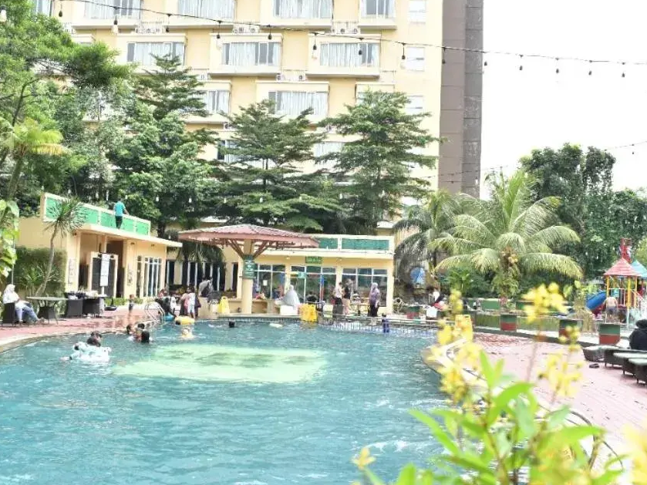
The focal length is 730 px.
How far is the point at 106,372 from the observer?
13274 millimetres

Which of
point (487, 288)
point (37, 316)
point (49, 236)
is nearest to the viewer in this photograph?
point (37, 316)

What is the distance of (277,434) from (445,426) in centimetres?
732

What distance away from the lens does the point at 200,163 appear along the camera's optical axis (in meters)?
36.8

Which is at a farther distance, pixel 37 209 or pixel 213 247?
pixel 213 247

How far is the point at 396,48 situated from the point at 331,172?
10009 mm

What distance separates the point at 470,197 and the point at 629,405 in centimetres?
2591

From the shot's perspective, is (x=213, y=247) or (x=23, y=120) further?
(x=213, y=247)

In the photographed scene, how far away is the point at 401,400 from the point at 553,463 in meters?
10.5

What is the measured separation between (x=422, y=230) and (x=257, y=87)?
13748 millimetres

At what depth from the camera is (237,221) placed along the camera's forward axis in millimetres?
37749

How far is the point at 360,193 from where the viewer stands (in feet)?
120

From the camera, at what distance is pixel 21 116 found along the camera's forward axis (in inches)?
950

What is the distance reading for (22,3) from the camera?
2172cm

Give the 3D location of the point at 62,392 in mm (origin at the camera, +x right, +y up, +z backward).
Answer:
(-4055, -2326, -11233)

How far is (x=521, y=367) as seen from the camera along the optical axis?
13663mm

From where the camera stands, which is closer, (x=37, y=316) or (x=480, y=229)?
(x=37, y=316)

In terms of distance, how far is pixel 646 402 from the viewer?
983cm

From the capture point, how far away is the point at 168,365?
1466cm

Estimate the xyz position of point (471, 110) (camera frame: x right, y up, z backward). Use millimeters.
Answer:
(10547, 9407, -52362)

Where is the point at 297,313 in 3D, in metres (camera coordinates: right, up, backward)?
(-1.07, -2.87, -29.51)

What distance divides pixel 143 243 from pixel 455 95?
23.9 m

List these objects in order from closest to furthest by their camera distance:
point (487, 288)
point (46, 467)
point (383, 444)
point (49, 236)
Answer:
point (46, 467) → point (383, 444) → point (49, 236) → point (487, 288)
